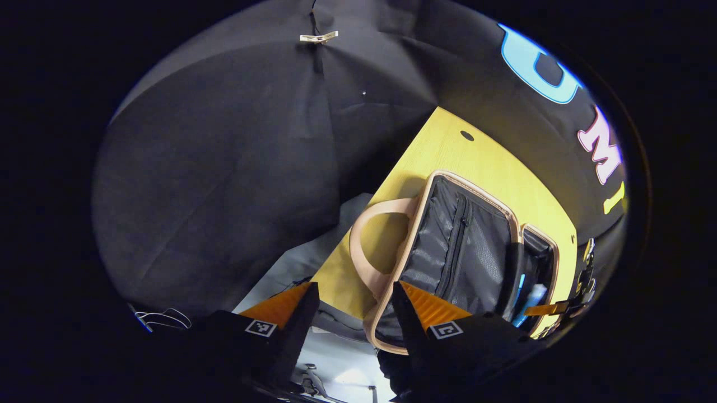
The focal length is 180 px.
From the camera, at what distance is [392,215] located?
300mm

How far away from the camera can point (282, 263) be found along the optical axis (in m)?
0.941

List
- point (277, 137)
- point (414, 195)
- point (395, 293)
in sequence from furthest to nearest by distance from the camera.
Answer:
point (277, 137) > point (414, 195) > point (395, 293)

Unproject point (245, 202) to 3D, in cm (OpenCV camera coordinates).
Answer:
(-35.6, -1.0, 46.9)

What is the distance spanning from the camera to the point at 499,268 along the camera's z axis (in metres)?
0.231

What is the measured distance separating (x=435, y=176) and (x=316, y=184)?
43.9 cm

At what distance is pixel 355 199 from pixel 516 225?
987 mm

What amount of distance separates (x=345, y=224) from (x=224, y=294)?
0.872 meters

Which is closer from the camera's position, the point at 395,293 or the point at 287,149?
the point at 395,293

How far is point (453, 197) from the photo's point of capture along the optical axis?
0.280 m

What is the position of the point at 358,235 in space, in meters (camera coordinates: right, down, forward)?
(-0.005, 0.045, 0.231)

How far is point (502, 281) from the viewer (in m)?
0.219

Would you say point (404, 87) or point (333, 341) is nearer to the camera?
point (404, 87)

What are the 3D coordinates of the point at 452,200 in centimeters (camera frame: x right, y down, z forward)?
(15.1, -1.0, 27.7)

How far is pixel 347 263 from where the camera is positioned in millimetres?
248

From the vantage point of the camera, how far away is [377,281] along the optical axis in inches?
8.32

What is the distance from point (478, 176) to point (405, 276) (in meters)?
0.391

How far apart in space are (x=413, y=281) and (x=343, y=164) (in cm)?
56.9

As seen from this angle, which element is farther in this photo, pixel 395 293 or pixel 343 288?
pixel 343 288

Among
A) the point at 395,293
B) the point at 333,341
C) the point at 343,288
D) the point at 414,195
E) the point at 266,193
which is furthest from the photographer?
the point at 333,341

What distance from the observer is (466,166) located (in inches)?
16.99

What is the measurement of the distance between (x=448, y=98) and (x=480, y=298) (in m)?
0.659

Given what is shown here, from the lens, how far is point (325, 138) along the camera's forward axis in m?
0.523
